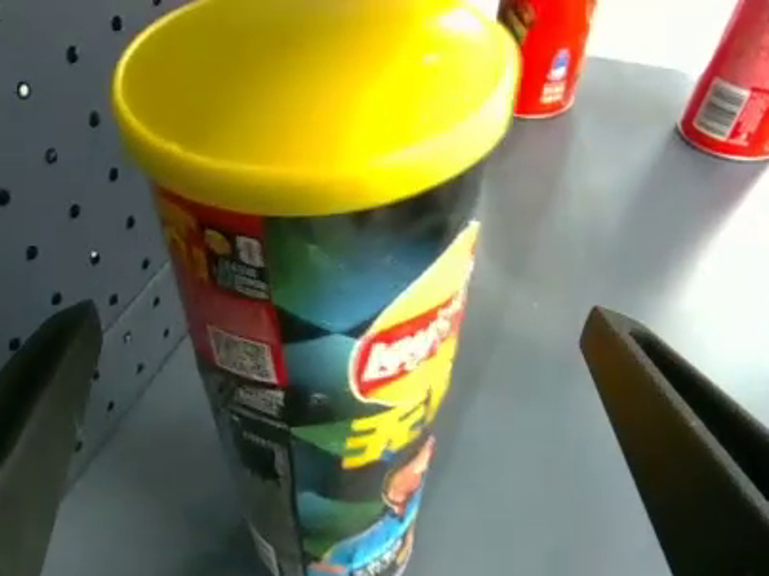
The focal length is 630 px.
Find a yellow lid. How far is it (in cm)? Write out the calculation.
Pixel: (306, 105)
Edge pixels: (115, 107), (510, 107)
Size in the image = 510 − 115 = 395 px
True size ≈ 6.4 cm
Depth = focal length × true size ÷ size in the image = 630 × 6.4 ÷ 395 = 10.2 cm
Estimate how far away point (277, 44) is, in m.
0.11
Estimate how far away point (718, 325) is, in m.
0.32
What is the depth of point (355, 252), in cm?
10.5
